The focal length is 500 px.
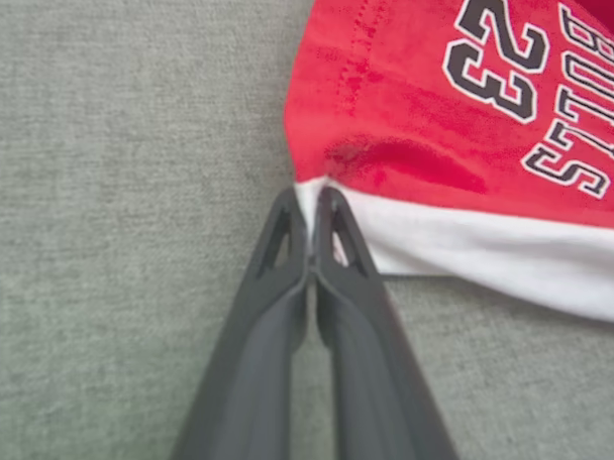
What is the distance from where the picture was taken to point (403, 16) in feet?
0.43

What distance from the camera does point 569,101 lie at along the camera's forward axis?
14.1 cm

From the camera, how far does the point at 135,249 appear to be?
106 millimetres

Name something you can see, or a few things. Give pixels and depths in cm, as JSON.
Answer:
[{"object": "white hem", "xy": [486, 255], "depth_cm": 11.4}]

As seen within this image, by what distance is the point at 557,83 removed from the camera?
5.57 inches

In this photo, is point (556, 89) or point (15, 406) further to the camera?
point (556, 89)

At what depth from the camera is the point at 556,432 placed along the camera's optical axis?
0.11 metres

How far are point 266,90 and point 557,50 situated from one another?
0.09m

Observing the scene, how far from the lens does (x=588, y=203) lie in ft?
0.43

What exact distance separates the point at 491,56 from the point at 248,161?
0.250 ft

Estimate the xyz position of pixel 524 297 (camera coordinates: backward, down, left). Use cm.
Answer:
(-11.8, 1.6, -5.2)

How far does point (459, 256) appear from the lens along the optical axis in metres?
0.11

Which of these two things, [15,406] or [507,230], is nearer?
[15,406]

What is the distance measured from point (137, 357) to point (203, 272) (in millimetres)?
20

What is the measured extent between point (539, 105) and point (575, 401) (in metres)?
0.08

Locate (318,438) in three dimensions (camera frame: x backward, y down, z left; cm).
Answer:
(-9.9, 4.0, -0.2)

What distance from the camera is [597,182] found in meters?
0.14

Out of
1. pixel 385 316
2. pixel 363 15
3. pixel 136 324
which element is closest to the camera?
pixel 385 316
